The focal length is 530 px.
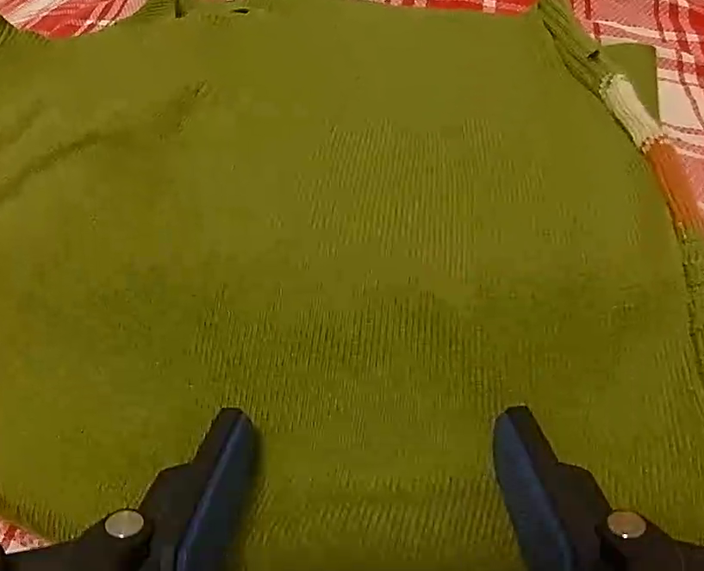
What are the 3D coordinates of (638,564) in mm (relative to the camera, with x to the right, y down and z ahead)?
(41, 41, 61)

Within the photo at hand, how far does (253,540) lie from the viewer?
0.309 feet

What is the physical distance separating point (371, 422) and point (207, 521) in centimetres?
4.2

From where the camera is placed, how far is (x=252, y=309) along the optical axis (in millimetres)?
128

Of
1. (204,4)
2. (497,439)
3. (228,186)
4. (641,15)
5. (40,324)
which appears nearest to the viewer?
(497,439)

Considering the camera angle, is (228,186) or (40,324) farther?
(228,186)

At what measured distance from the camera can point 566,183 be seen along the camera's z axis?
14.1 cm

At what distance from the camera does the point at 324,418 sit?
4.34 inches

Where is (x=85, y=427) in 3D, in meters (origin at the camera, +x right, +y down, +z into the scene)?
(-0.065, 0.034, 0.114)

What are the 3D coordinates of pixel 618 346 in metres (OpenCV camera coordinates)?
(0.058, 0.013, 0.105)

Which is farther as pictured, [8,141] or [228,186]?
[8,141]

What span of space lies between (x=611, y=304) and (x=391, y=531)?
0.228ft

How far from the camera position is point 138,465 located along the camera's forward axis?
10.7 cm

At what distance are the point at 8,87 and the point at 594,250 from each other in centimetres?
30.2

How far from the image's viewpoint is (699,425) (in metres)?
0.087

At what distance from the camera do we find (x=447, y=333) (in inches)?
4.61

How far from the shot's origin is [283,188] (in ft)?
0.509

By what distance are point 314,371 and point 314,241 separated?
0.038m

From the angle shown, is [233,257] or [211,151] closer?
[233,257]

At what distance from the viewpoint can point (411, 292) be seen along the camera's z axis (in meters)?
0.125

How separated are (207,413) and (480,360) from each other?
0.062 metres

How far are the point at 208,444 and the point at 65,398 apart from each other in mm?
50

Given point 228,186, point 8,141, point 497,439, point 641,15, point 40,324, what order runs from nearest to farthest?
point 497,439
point 40,324
point 228,186
point 8,141
point 641,15
